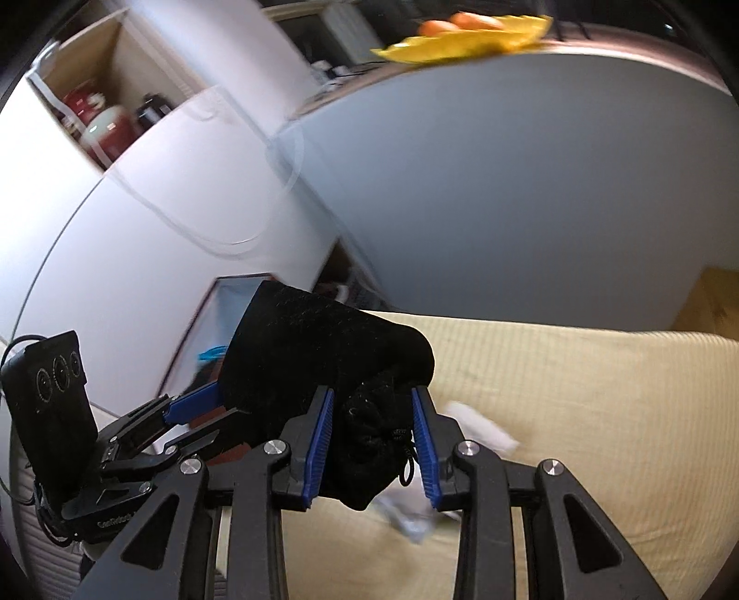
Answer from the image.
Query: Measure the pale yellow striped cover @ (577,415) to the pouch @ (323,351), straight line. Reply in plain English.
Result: Between the pale yellow striped cover @ (577,415) and the pouch @ (323,351), the distance is 22.0 centimeters.
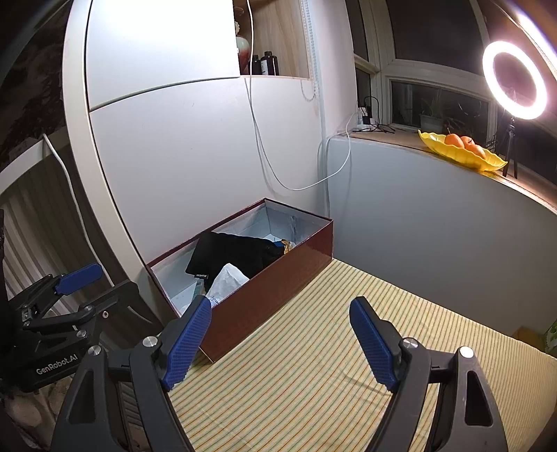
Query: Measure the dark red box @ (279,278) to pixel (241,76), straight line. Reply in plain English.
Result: Between the dark red box @ (279,278) and pixel (241,76), the distance is 41.4 centimeters.
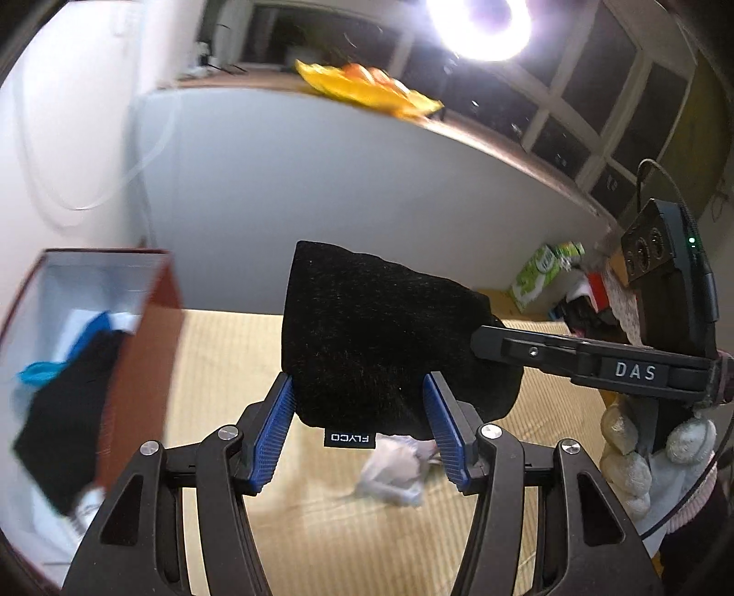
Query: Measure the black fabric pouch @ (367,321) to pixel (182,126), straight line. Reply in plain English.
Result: Between the black fabric pouch @ (367,321) and pixel (182,126), the distance is 51.0 centimeters.
